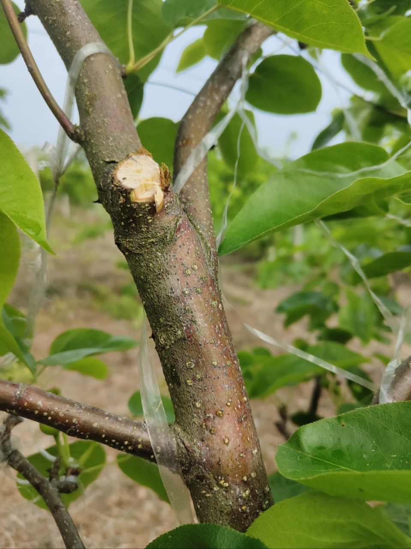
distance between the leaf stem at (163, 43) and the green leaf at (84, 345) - 18.7 cm
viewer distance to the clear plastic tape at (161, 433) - 19.5 cm
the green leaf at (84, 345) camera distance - 31.4 cm
